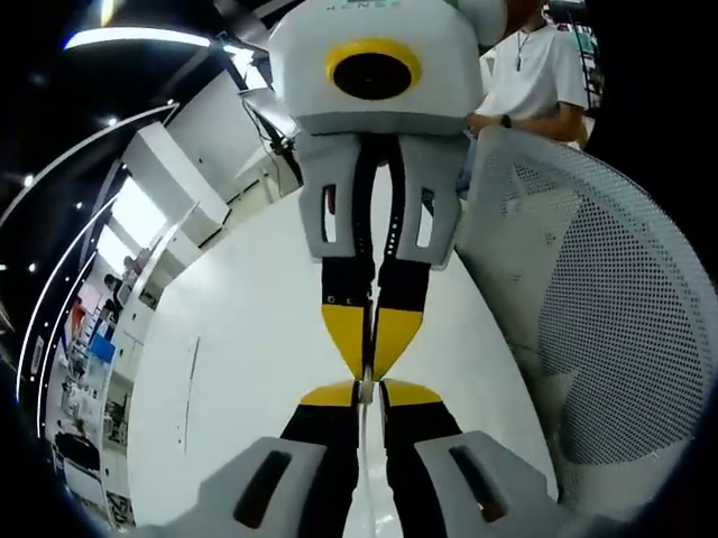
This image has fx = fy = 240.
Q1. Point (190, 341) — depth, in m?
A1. 0.481 m, roughly.

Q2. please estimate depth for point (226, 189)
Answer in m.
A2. Estimated at 4.157 m.

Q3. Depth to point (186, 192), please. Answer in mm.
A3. About 2971 mm from the camera.

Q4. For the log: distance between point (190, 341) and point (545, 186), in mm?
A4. About 756 mm apart.

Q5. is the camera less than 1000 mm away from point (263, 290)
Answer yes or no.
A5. Yes

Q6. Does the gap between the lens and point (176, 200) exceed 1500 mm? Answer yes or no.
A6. Yes

